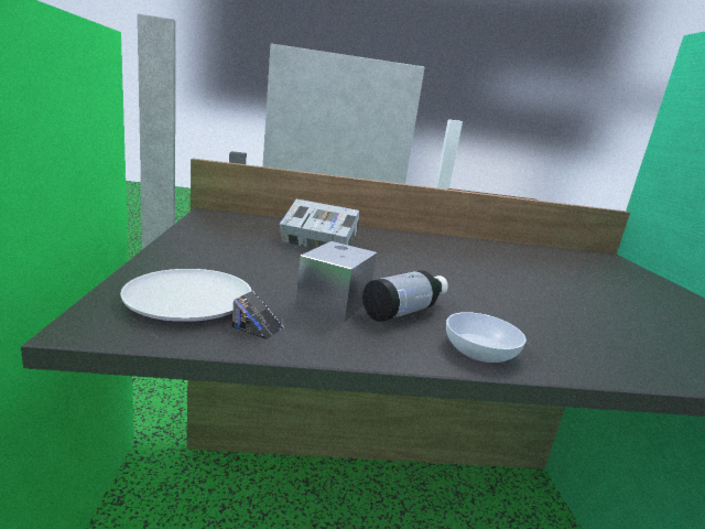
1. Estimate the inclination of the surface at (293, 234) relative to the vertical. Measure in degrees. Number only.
25
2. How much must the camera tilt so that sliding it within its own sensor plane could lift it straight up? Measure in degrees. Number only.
19
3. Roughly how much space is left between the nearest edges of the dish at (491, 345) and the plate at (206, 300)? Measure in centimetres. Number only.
27.0
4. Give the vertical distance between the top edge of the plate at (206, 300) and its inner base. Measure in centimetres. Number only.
1.2
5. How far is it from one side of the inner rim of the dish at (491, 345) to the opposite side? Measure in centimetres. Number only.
9.9
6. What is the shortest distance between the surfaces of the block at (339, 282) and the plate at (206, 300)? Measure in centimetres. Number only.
6.3
